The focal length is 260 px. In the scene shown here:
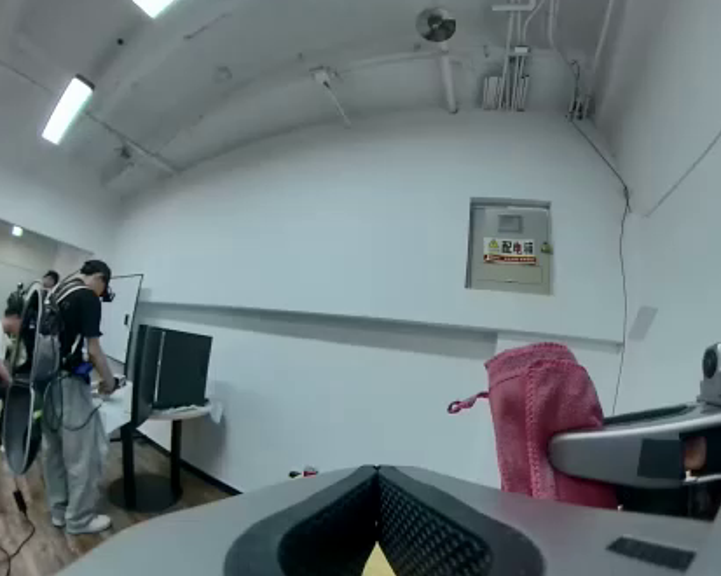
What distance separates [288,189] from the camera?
2012 mm

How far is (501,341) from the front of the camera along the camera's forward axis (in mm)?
1222

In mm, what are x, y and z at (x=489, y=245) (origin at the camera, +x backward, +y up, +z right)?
(-1388, 256, 715)

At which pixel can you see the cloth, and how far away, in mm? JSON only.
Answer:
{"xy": [549, 414], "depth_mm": 125}

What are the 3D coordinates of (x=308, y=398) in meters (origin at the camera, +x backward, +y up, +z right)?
(-1.587, -0.710, -0.348)

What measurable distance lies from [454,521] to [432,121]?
7.229ft

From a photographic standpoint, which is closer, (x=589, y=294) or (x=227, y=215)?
(x=589, y=294)

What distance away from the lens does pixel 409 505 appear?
7.0 cm

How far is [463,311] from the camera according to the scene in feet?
4.228

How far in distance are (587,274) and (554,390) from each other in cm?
146.7

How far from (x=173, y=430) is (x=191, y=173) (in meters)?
2.711

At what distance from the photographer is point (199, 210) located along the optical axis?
2.406 metres

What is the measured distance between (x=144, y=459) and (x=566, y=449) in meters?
2.961

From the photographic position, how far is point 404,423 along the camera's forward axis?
1.343 meters

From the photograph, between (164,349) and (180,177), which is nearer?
(164,349)

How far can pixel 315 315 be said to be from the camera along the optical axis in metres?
1.750

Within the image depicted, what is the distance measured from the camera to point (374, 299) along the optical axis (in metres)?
1.478

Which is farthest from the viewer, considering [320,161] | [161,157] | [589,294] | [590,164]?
[161,157]
